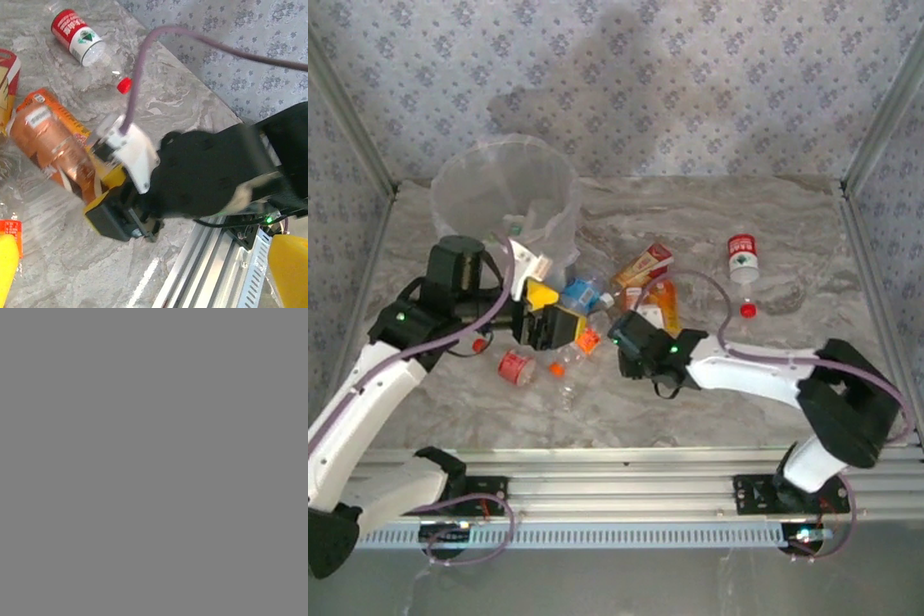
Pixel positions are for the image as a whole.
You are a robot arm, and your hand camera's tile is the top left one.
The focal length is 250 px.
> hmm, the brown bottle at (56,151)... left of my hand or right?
Left.
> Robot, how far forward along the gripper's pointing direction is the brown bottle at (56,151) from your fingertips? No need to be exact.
7 inches.
